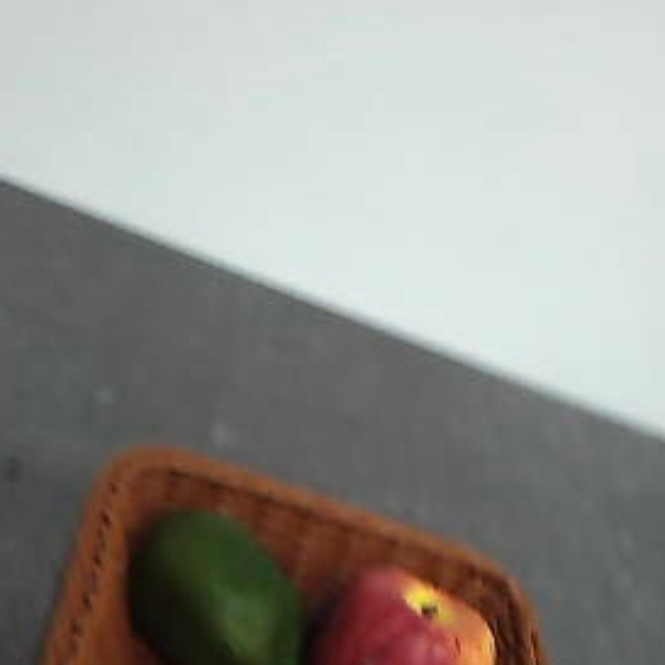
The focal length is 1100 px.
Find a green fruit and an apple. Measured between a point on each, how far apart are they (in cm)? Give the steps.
Green fruit: at (222, 615), depth ~ 41.0 cm
Apple: at (395, 627), depth ~ 41.0 cm
Offset in the image plane ~ 6.4 cm
Depth offset = 41.0 - 41.0 = 0.0 cm
Distance = sqrt(offset in the image plane**2 + depth offset**2) = sqrt(6.4**2 + 0.0**2) = 6.4 cm
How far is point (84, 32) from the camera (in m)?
0.663
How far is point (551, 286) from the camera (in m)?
0.782
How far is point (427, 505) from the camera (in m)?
0.633
